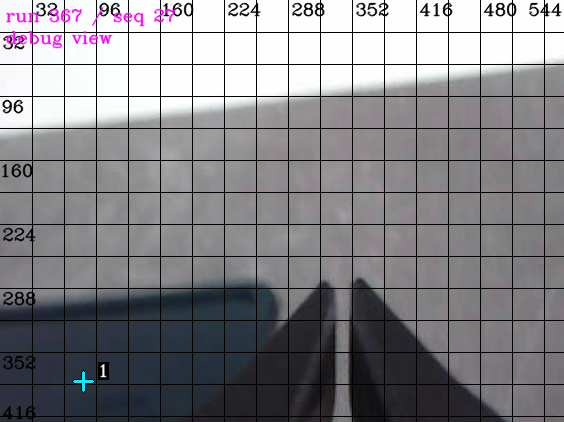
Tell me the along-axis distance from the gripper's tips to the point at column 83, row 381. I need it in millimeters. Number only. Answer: 202
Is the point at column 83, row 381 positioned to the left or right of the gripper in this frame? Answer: left
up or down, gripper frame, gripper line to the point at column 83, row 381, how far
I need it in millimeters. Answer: down 194
